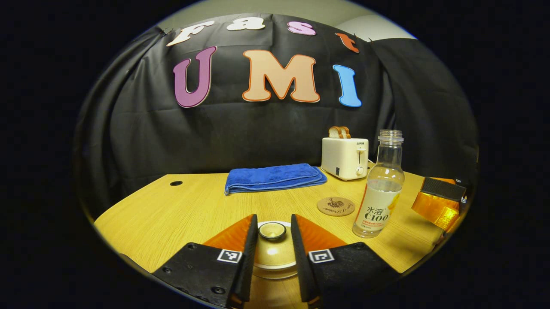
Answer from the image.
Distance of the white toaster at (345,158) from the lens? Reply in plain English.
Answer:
I'd say 41.1 centimetres.
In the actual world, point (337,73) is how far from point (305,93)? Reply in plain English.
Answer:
The distance is about 25.9 centimetres.
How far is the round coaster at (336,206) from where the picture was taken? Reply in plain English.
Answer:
26.3 centimetres or so.
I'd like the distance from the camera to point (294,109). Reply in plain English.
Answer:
Approximately 54.5 centimetres.
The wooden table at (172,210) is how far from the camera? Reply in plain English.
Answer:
It's about 24.9 centimetres away.
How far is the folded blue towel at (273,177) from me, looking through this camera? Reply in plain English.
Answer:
Estimated at 46.5 centimetres.
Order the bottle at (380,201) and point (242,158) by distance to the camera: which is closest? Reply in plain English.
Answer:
Pretty sure it's the bottle at (380,201).
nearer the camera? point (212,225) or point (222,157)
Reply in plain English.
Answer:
Point (212,225) is closest.
